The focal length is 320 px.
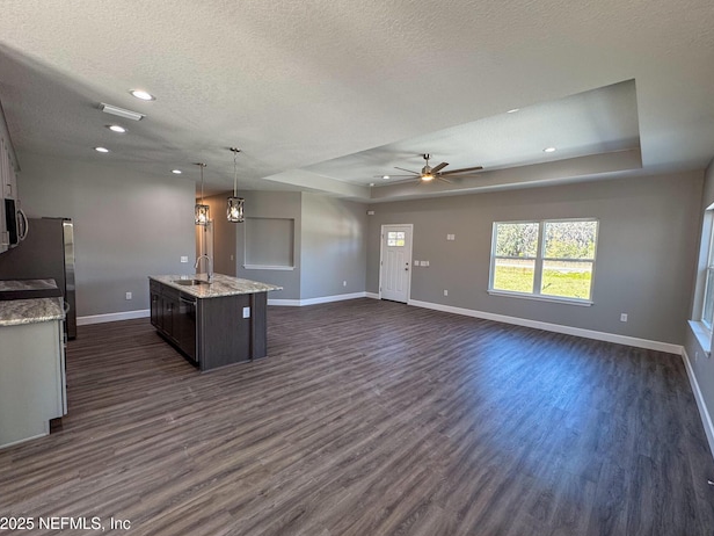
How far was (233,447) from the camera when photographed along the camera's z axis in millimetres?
2295

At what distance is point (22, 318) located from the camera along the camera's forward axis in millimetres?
2240

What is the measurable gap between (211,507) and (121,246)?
17.0 feet

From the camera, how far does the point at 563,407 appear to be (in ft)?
9.86

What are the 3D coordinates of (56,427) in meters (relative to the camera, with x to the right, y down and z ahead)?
(-2.33, 1.24, 2.47)

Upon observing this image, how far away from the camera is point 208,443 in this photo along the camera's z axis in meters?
2.32

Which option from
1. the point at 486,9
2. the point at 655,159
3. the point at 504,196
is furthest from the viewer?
the point at 504,196

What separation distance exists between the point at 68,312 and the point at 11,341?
249 centimetres

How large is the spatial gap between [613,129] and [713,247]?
1.93 m

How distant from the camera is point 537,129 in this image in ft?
12.1

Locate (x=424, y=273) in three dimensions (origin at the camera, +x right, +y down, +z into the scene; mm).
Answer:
(1593, 126, 7491)

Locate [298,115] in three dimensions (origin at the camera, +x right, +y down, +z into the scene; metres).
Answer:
(-0.53, -1.38, 2.90)

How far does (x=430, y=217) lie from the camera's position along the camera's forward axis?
24.1 ft

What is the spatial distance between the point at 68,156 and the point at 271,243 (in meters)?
3.77

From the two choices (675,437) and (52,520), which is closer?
(52,520)

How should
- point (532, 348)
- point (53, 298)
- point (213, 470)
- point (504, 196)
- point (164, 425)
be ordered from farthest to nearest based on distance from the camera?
point (504, 196) > point (532, 348) > point (53, 298) > point (164, 425) > point (213, 470)

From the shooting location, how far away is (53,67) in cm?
219

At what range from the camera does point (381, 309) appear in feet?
23.8

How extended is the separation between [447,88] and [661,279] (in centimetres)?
467

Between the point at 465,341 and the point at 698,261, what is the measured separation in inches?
122

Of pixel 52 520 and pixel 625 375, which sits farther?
pixel 625 375

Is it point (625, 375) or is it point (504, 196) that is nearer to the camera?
point (625, 375)

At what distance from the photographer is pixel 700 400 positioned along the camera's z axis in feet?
9.93
